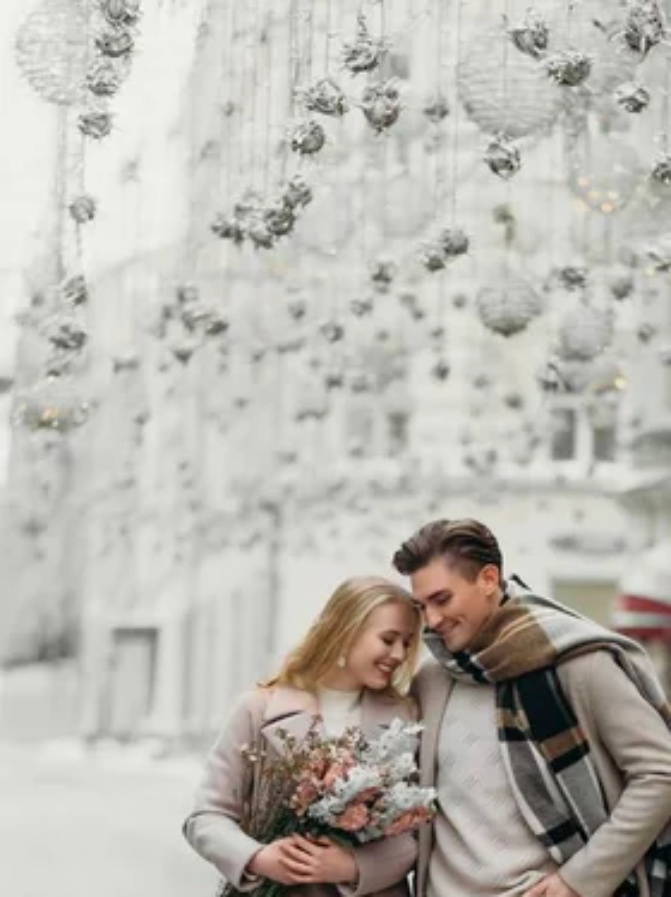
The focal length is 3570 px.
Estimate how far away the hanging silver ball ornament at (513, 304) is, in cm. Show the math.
Edges: (509, 271), (509, 337)
Actual size ≈ 28.0 cm
Size in pixels = 337 − 271 = 66 px
Depth = focal length × actual size ÷ size in pixels = 3570 × 28.0 ÷ 66 = 1514.5 cm
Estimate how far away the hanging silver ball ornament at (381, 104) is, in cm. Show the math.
Edges: (381, 83), (381, 132)
Actual size ≈ 15.9 cm
Size in pixels = 132 − 83 = 49 px
Depth = focal length × actual size ÷ size in pixels = 3570 × 15.9 ÷ 49 = 1158.4 cm
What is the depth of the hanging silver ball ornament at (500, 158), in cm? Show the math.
Edges: (503, 137), (503, 179)
Actual size ≈ 14.2 cm
Size in pixels = 179 − 137 = 42 px
Depth = focal length × actual size ÷ size in pixels = 3570 × 14.2 ÷ 42 = 1207.0 cm
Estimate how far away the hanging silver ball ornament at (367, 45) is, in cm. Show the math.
Edges: (362, 14), (362, 75)
Actual size ≈ 18.2 cm
Size in pixels = 75 − 14 = 61 px
Depth = focal length × actual size ÷ size in pixels = 3570 × 18.2 ÷ 61 = 1065.1 cm
